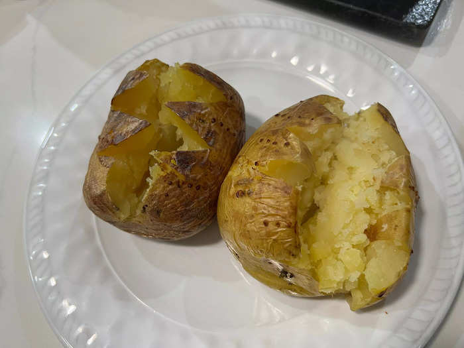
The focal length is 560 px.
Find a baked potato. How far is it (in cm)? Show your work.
Position in the image: (323, 203)
Opposite edges: (309, 99), (350, 308)
Apparent size = √((350 - 309)² + (308 - 99)²) = 213 px
Physical size ≈ 10.5 cm
Distance = focal length · physical size / apparent size = 560 · 10.5 / 213 = 27.6 cm
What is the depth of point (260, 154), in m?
0.28
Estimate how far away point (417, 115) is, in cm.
33.8
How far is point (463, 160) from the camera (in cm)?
32.4
